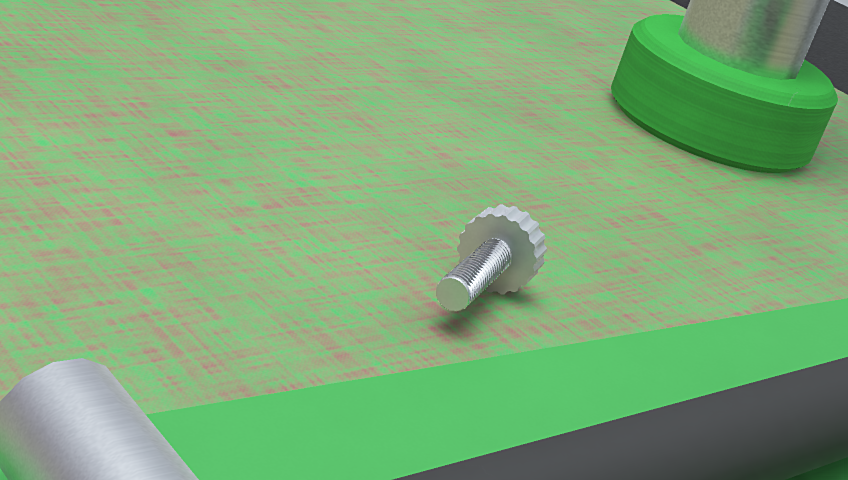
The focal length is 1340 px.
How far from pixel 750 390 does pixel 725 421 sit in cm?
2.0

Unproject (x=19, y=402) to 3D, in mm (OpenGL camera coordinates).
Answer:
(-74, -30, -244)

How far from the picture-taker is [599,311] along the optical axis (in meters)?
0.39

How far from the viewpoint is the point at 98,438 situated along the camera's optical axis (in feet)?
0.77

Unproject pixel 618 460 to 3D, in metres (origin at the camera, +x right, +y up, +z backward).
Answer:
(0.040, -0.046, -0.278)

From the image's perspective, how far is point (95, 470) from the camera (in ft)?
0.75

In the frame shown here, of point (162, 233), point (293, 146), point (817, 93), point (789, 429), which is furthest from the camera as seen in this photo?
point (817, 93)

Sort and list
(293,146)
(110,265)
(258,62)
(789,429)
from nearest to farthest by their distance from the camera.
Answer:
(789,429) < (110,265) < (293,146) < (258,62)

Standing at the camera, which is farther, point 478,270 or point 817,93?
point 817,93

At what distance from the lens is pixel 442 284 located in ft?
1.15

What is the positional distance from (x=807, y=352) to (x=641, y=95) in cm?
17.0

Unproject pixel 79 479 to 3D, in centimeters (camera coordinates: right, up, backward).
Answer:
(-5.9, -4.1, -22.9)

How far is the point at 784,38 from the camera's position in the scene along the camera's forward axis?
0.53 metres

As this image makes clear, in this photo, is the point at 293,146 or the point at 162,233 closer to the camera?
the point at 162,233

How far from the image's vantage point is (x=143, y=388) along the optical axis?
0.972ft

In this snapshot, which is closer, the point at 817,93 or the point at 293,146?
the point at 293,146

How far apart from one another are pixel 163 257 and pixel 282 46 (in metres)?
0.19

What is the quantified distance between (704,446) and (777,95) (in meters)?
0.27

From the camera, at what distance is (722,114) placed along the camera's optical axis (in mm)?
528

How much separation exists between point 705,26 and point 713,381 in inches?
8.40

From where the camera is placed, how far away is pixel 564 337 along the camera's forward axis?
0.37m

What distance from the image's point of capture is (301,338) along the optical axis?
13.12 inches
